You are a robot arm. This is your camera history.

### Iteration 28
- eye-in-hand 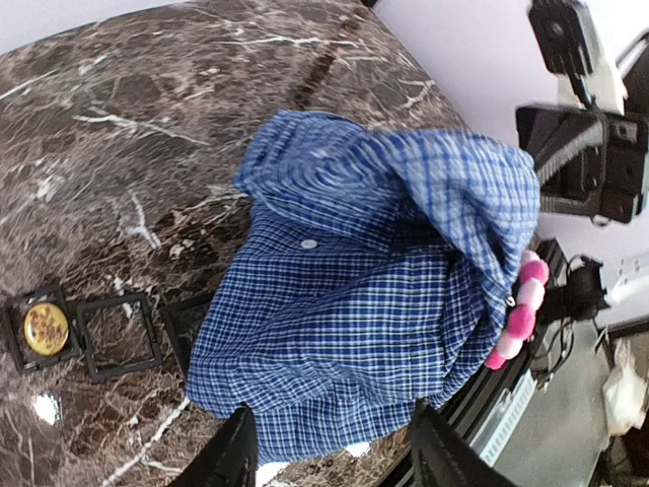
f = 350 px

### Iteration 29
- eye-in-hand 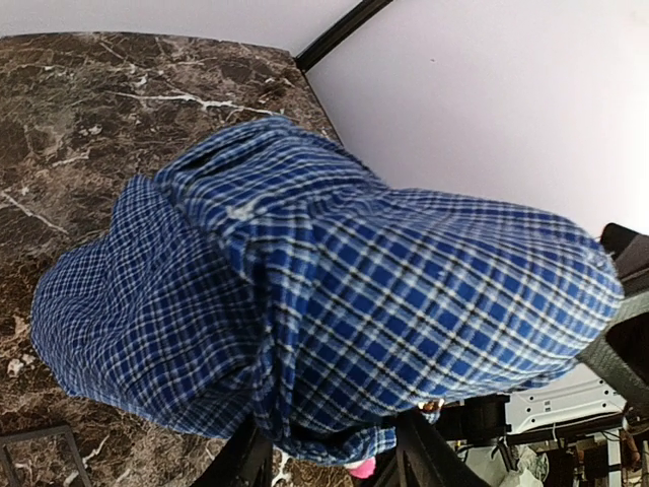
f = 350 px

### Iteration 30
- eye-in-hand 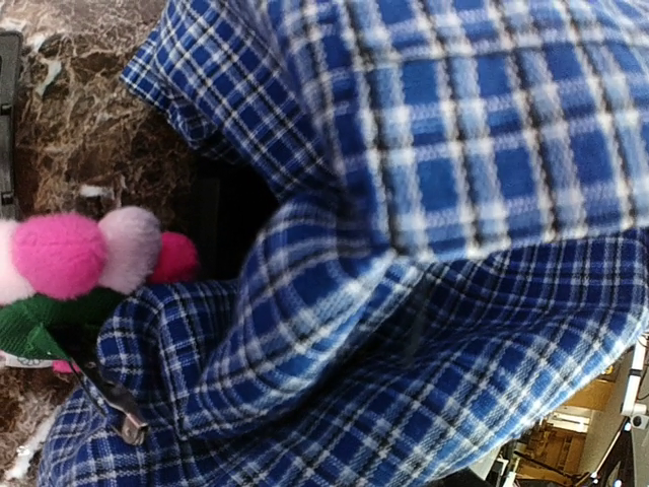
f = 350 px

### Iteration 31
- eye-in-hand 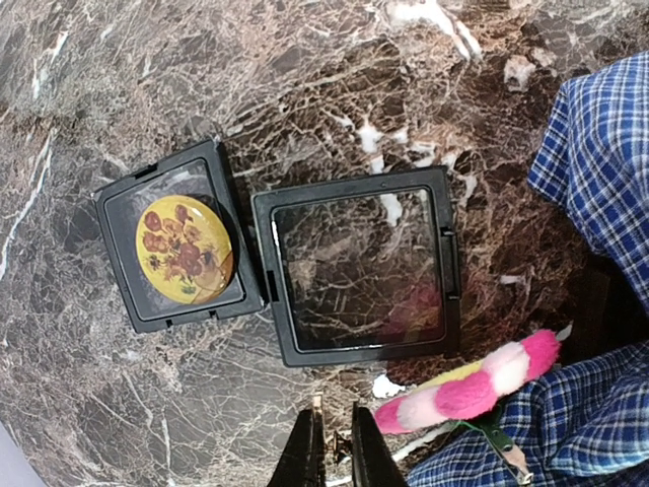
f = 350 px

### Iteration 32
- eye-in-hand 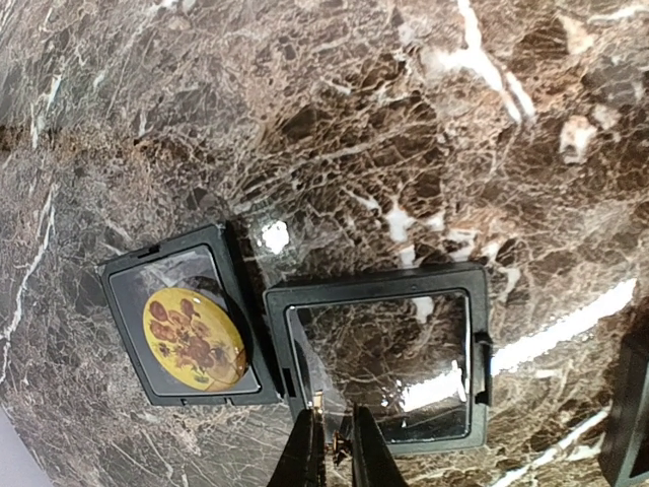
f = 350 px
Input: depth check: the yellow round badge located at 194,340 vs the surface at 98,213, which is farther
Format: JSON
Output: {"value": "surface at 98,213"}
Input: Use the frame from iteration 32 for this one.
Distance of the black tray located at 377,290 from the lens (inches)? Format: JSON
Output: {"value_in": 4.0}
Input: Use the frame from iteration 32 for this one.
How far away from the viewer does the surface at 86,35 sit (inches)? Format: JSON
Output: {"value_in": 4.9}
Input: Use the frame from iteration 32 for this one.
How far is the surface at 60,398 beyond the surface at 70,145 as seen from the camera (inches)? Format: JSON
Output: {"value_in": 1.6}
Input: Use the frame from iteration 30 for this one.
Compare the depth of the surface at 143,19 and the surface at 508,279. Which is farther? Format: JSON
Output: {"value": "surface at 143,19"}
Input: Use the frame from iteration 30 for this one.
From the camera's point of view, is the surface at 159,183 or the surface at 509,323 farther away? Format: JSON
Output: {"value": "surface at 159,183"}
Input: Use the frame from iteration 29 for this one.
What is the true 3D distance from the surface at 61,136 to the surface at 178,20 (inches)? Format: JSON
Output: {"value_in": 10.8}
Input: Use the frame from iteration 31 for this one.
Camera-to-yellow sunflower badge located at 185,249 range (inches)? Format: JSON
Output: {"value_in": 5.0}
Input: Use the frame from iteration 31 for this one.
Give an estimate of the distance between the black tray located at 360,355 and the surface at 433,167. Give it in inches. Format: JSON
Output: {"value_in": 3.0}
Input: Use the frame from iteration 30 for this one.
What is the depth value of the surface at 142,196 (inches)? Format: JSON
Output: {"value_in": 4.1}
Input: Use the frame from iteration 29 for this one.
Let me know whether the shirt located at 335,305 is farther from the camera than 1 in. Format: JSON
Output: {"value": true}
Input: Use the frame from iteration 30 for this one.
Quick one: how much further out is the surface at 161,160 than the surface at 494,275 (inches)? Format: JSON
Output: {"value_in": 1.5}
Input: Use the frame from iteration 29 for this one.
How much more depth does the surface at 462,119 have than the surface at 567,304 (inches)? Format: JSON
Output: {"value_in": 19.6}
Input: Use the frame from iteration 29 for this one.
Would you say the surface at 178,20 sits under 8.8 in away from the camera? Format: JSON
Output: {"value": false}
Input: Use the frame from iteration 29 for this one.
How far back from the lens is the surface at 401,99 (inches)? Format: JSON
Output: {"value_in": 24.7}
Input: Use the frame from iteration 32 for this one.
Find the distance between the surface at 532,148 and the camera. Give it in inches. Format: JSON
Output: {"value_in": 3.6}
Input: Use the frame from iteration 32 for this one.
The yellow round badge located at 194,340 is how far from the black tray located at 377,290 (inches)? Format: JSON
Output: {"value_in": 2.6}
